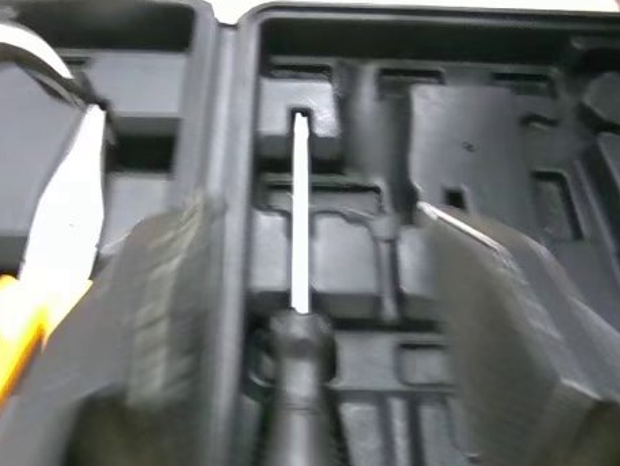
For this image, determine the depth of the surface at (482, 193).
[a] 30 cm
[b] 9 cm
[c] 17 cm
[d] 56 cm
Answer: c
camera to the surface at (349, 315) longer than camera to the surface at (178, 220)?
[a] Yes
[b] No
Answer: a
Need the camera-distance difference: the surface at (392, 200) minus the surface at (361, 377).
[a] 3 cm
[b] 16 cm
[c] 1 cm
[d] 7 cm
Answer: a
